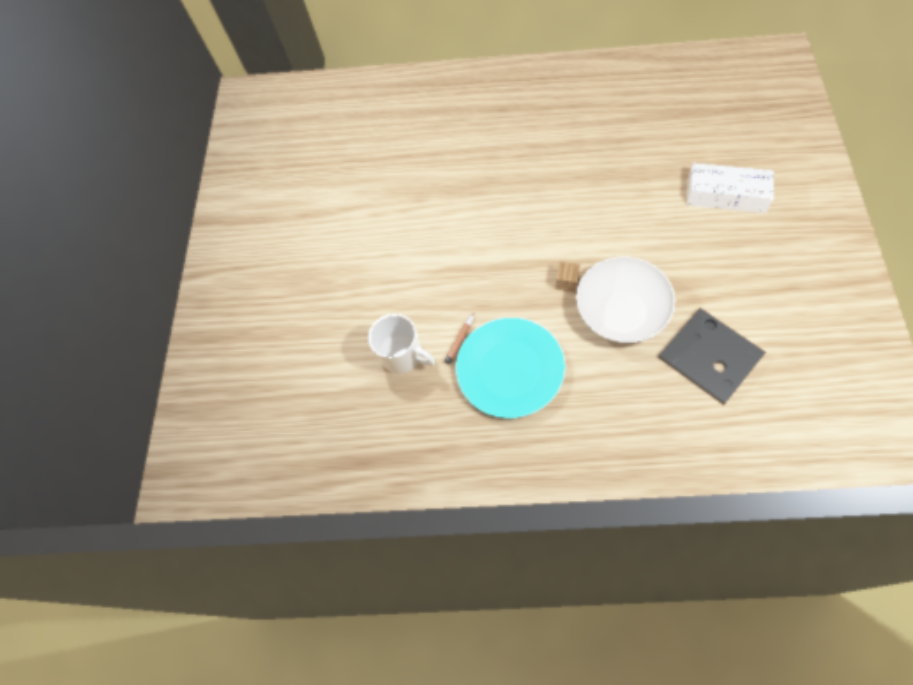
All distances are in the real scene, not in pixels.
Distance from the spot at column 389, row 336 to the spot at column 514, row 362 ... 23.2 centimetres
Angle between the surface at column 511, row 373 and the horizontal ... 0 deg
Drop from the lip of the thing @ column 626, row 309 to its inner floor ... 4.9 centimetres
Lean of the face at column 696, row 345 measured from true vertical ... 89 deg
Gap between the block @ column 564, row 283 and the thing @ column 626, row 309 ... 1.0 centimetres
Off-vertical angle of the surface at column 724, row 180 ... 90 deg
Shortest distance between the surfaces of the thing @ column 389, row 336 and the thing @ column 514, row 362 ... 4.0 centimetres
